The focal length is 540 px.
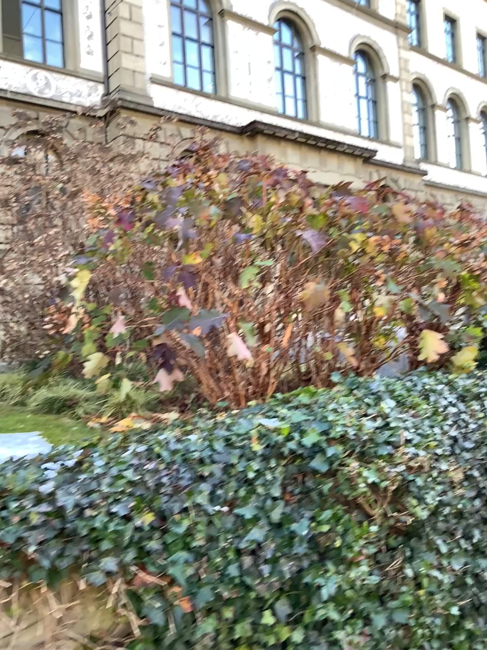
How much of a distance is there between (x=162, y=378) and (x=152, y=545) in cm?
117

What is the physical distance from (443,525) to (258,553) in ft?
3.28

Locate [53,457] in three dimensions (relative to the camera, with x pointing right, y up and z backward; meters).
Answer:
(-0.69, -0.50, -1.95)

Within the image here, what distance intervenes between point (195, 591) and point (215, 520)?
23cm

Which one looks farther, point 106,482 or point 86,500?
point 106,482

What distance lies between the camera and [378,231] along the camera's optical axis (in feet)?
12.2

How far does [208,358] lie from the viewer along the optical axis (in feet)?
10.6

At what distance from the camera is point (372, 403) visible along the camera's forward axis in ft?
8.21

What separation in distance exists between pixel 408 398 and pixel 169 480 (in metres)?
1.35

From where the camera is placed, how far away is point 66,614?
169 centimetres

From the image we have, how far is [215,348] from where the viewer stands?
10.7ft

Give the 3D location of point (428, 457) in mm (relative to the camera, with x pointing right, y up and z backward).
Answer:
(844, -630, -2443)

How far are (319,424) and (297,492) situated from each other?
0.32 metres

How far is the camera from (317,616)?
1.93 m

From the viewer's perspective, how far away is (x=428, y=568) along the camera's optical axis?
2215 mm

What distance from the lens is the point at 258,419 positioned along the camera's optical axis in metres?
2.35

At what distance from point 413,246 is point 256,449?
2156 millimetres

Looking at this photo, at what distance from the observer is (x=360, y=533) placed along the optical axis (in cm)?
205

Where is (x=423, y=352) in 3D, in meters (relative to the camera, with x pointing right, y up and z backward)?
(1.21, -0.23, -3.61)
